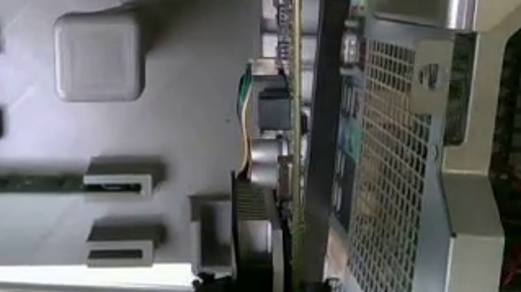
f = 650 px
Prompt: Along the viewing direction, how far away is the white square block at (98, 43) (cm)? Tell me briefly.
Response: The depth is 21.0 cm.

Prompt: To grasp the white square block at (98, 43), what opening width is needed (cm)? Tell me briefly.
Response: Roughly 2.8 cm.

